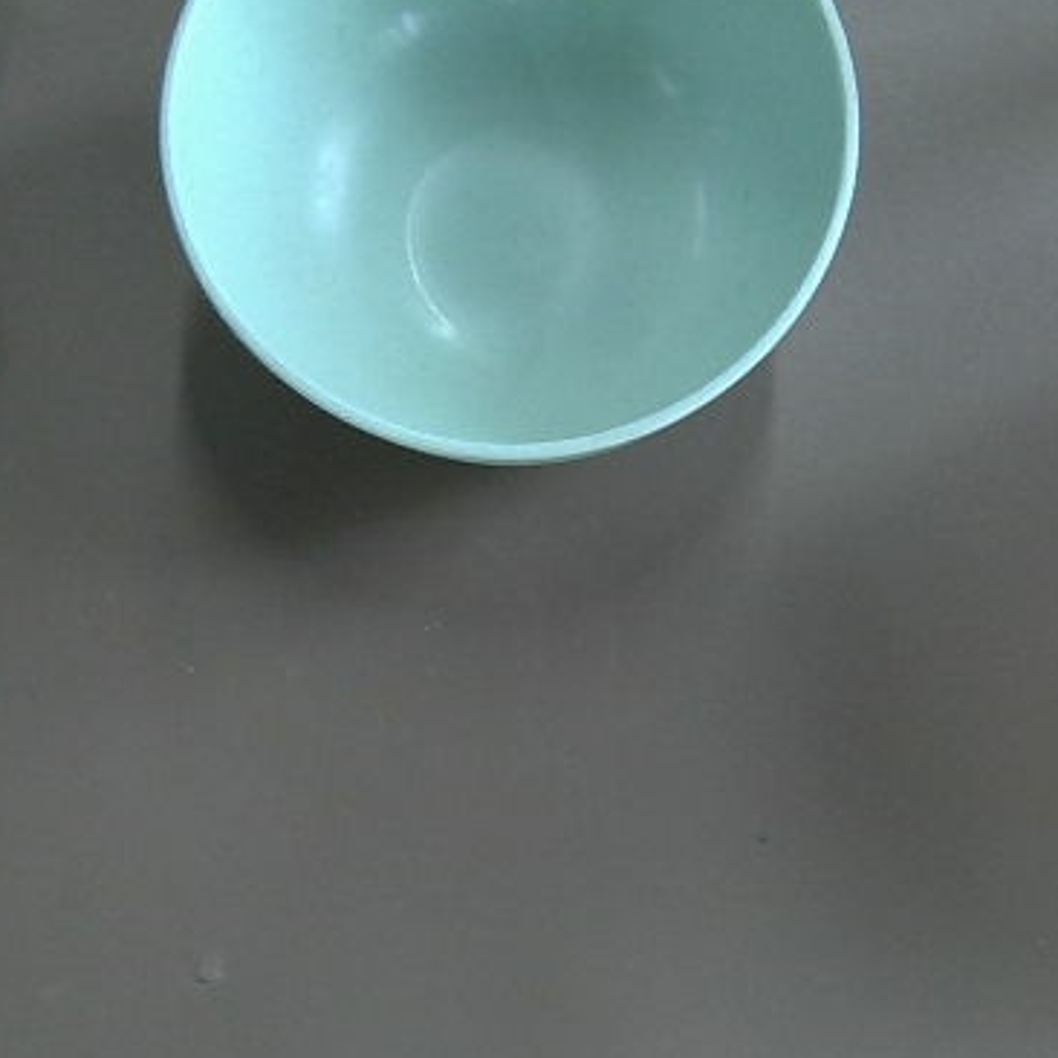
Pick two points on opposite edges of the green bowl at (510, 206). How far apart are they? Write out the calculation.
Physical size ~ 12.8 cm
Edge pixels: (174, 211), (845, 211)
Apparent size = 845 - 174 = 671 px
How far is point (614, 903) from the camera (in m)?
0.297
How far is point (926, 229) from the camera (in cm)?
31.6
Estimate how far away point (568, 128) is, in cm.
30.5
